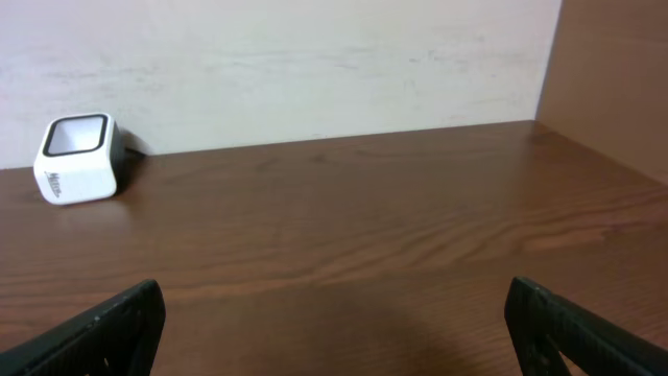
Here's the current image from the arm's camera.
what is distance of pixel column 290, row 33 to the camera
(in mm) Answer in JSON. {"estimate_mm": 517}
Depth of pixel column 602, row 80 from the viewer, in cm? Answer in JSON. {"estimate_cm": 52}
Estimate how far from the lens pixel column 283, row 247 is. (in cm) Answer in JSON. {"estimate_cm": 36}
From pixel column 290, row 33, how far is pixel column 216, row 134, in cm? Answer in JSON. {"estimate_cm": 20}
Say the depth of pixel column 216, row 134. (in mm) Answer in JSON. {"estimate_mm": 571}
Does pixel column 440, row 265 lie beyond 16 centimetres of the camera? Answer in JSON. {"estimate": true}
